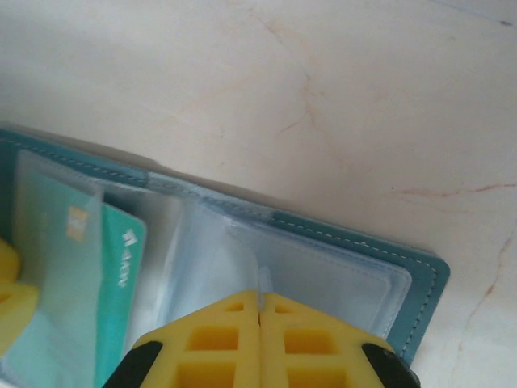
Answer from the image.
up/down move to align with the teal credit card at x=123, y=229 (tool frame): 2.0 centimetres up.
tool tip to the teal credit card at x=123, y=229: 4.7 centimetres.
